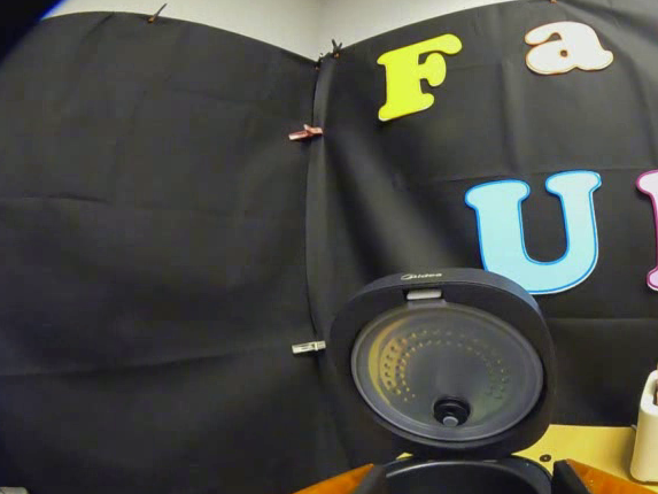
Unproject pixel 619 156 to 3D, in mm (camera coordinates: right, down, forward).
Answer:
(633, -272, 627)

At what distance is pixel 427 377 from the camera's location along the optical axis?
1.239 ft

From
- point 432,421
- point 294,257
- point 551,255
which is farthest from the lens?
point 294,257

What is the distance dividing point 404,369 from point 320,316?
2.472ft

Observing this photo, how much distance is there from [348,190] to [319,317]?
0.457 m

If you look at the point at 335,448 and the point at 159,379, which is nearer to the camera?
the point at 159,379

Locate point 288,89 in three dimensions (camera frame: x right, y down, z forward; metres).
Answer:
(-0.194, -0.638, 1.223)

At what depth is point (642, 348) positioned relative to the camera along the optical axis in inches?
21.81

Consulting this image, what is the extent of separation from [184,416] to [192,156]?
734 millimetres

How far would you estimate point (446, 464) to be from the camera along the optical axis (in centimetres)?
35.5

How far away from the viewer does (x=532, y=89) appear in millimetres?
795

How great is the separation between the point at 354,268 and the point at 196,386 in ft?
2.000

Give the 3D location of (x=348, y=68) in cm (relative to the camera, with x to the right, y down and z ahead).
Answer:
(0.8, -76.1, 124.7)

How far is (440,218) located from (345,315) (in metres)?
0.659

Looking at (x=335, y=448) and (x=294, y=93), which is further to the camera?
(x=294, y=93)

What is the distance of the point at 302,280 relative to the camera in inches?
44.75

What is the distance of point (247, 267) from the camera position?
1.017 meters

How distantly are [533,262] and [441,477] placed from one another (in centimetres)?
61.2

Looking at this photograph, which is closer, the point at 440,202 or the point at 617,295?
the point at 617,295

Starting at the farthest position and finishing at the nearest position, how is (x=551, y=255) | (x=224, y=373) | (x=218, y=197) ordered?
(x=218, y=197), (x=224, y=373), (x=551, y=255)

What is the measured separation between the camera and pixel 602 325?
62.7 centimetres

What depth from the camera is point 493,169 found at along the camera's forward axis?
852 millimetres

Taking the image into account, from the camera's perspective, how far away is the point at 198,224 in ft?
3.065
